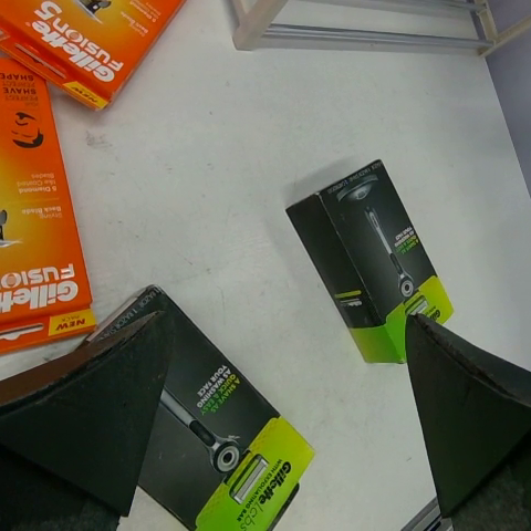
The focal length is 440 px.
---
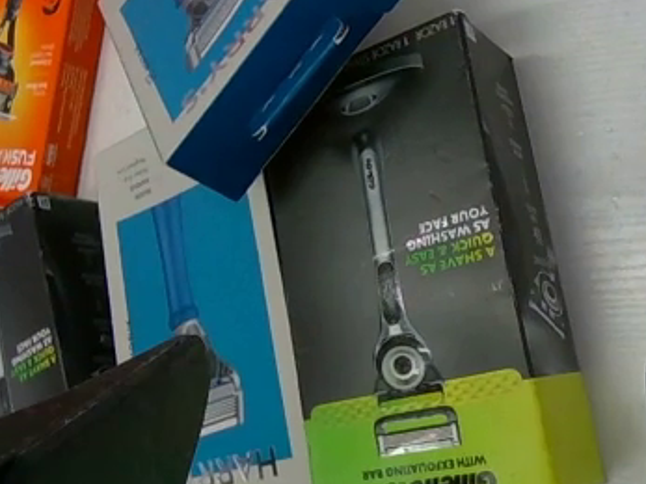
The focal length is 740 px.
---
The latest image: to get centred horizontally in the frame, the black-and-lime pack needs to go left.
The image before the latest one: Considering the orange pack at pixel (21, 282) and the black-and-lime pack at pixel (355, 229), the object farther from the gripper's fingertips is the black-and-lime pack.
